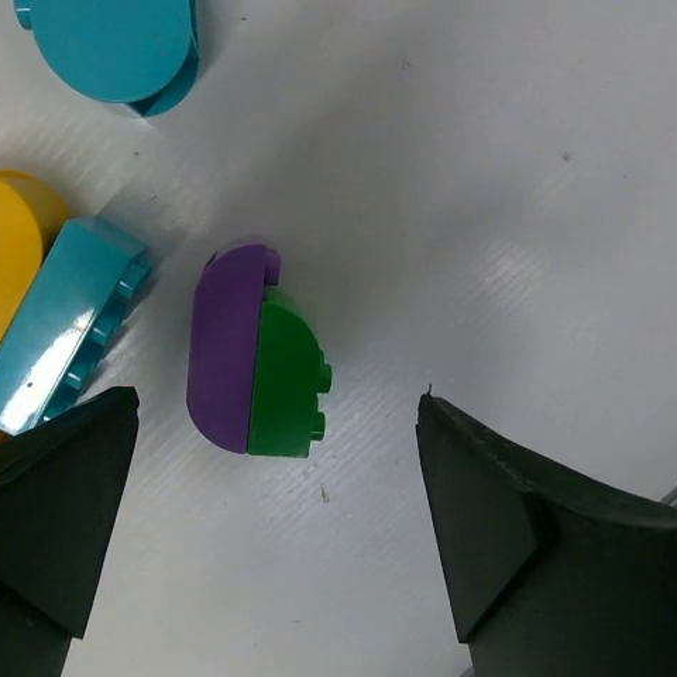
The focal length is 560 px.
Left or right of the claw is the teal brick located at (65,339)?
For the teal brick located at (65,339), it's left.

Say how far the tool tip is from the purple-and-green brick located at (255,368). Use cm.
Something like 1.4 centimeters.

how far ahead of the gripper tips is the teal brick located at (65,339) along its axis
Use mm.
It's 15 millimeters.

